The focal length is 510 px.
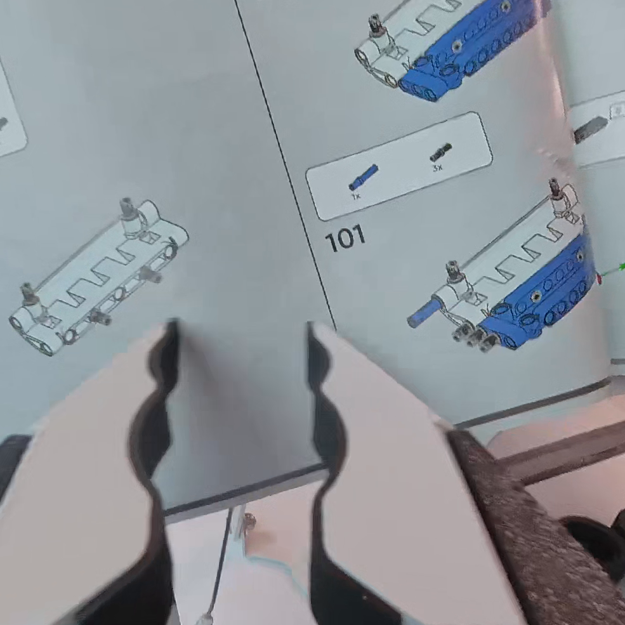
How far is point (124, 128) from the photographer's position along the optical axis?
0.483 ft

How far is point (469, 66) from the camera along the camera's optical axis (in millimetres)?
174

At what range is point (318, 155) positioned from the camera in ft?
0.521

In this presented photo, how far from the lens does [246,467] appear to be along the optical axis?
0.141 meters

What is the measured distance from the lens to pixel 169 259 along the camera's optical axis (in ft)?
0.475

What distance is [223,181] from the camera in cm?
15.1

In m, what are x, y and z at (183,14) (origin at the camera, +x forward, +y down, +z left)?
(0.155, -0.083, 0.038)

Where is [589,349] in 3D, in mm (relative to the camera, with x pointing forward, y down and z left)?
(172, 13, -85)

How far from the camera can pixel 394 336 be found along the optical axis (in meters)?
0.156

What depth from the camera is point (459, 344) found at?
0.160 metres

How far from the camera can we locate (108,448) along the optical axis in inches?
3.32

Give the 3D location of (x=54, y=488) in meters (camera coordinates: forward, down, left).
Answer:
(0.075, 0.028, 0.042)
